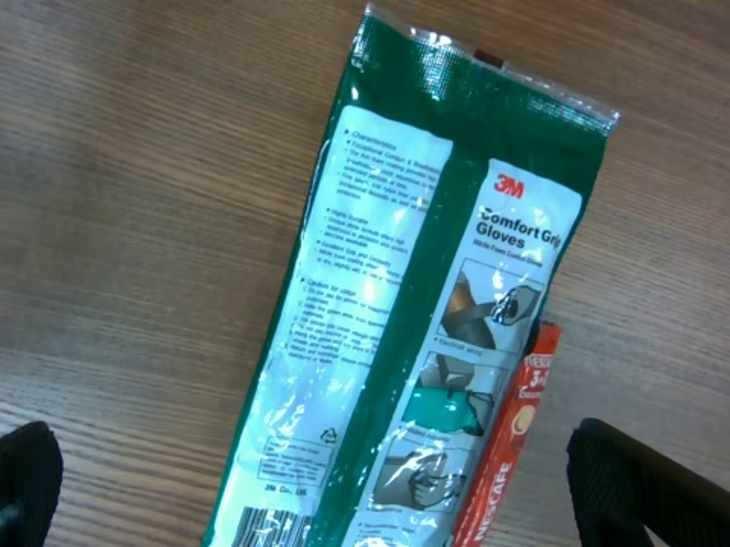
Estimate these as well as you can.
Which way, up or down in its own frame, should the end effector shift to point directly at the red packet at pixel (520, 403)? Down.
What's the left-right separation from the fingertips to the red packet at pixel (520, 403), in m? Right: 0.104 meters.
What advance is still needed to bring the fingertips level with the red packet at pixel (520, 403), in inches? 5.0 inches.
